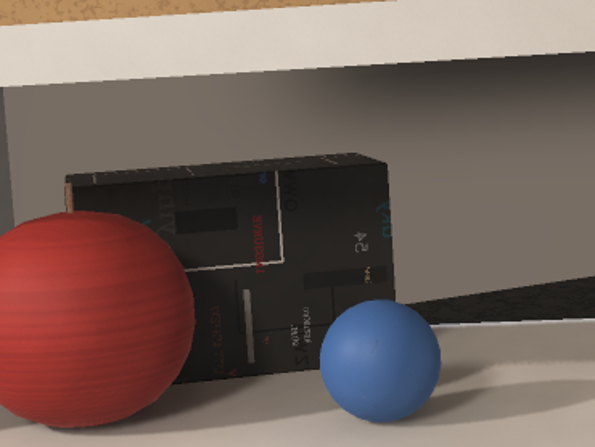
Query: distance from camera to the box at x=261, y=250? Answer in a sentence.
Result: The camera sees the box at x=261, y=250 at a depth of 557 millimeters.
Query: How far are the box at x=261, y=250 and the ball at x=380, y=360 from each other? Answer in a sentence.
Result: Measured point to point, the box at x=261, y=250 and the ball at x=380, y=360 are 109 millimeters apart.
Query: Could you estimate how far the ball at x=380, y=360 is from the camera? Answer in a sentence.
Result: The ball at x=380, y=360 has a depth from the camera of 462 millimeters.
